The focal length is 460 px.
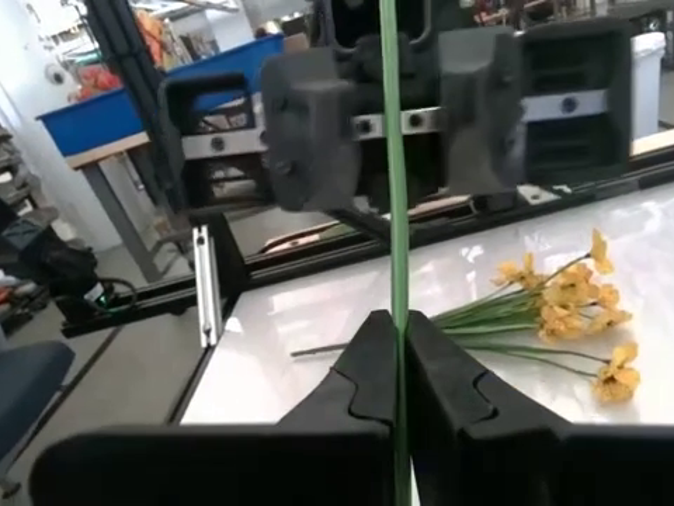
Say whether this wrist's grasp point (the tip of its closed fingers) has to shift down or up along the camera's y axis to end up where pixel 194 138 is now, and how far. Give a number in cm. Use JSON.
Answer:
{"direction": "up", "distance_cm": 6.5}

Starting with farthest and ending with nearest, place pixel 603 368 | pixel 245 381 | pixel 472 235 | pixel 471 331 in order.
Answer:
pixel 472 235, pixel 245 381, pixel 471 331, pixel 603 368

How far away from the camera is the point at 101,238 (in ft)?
13.195

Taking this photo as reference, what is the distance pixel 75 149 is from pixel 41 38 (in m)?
1.745

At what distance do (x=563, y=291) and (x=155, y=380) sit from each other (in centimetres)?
215.4

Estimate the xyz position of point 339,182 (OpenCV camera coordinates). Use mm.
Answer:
(1, -25, 161)

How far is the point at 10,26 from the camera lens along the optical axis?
3.186 metres

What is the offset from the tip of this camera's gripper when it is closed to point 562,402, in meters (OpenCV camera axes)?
(0.142, 0.085, 0.197)

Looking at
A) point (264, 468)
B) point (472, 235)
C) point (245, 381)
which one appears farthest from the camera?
point (472, 235)

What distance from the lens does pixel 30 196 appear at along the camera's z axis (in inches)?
142.46

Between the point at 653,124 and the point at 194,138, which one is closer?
the point at 194,138

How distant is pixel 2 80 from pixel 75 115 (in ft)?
6.250

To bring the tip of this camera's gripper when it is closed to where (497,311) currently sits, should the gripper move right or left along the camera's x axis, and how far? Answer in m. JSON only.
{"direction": "right", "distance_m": 0.119}

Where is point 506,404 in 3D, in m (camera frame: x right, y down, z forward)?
(0.023, 0.021, 0.062)

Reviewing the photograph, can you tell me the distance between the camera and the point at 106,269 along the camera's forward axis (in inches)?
149.87

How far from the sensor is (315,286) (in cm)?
58.4

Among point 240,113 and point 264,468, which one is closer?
point 264,468

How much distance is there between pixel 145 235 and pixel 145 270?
232 mm

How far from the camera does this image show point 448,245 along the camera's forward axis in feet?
1.870

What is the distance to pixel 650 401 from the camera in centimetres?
28.5

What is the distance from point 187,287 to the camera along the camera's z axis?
667mm

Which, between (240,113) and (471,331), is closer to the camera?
(240,113)

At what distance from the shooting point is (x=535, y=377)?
0.334 metres

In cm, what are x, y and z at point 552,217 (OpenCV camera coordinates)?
(26.9, -4.5, 55.4)

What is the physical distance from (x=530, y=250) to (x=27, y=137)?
4126 millimetres

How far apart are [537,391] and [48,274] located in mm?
624

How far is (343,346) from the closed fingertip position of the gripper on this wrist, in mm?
338
